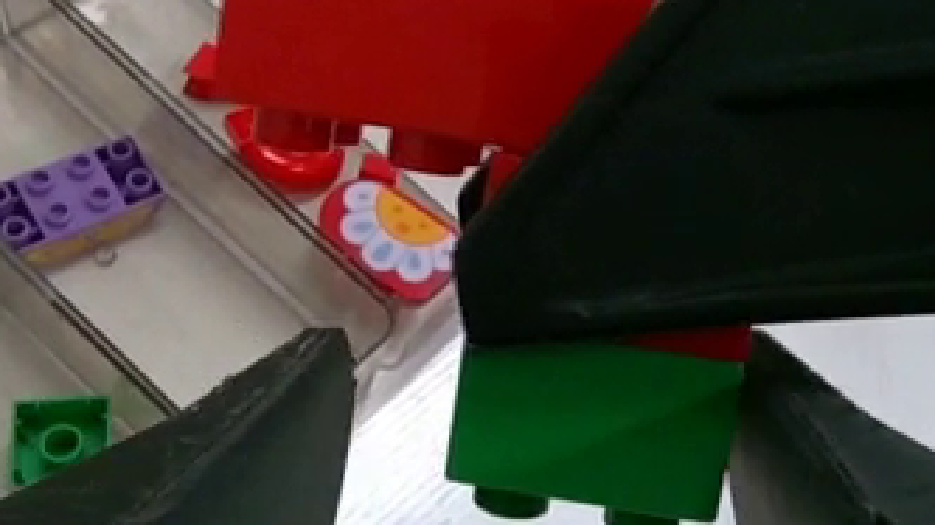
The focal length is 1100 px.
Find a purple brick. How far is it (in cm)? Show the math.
Position in the image: (60, 209)
Edge pixels: (55, 163), (87, 244)
Size in the image = sqrt((87 - 55)^2 + (244 - 163)^2) = 87 px
Physical size ≈ 3.5 cm
Depth = focal length * physical size / size in the image = 1100 * 3.5 / 87 = 44.3 cm
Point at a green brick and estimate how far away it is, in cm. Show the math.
Position in the image: (621, 428)
Edge pixels: (457, 414), (729, 456)
Size in the image = sqrt((729 - 457)^2 + (456 - 414)^2) = 275 px
Physical size ≈ 3.2 cm
Depth = focal length * physical size / size in the image = 1100 * 3.2 / 275 = 12.8 cm
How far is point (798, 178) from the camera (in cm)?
11.5
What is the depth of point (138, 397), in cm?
36.7
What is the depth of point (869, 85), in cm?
11.2
